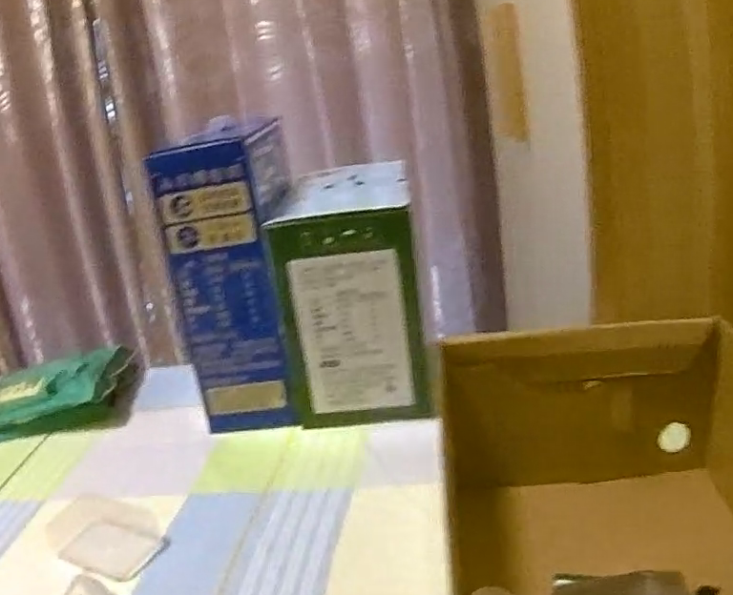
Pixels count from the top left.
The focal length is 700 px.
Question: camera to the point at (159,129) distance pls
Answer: ~1552 millimeters

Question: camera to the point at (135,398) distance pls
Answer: ~782 millimeters

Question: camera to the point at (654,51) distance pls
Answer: ~698 millimeters

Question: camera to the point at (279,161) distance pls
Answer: ~740 millimeters

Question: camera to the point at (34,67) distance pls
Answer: ~1494 millimeters

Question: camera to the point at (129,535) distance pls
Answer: ~528 millimeters

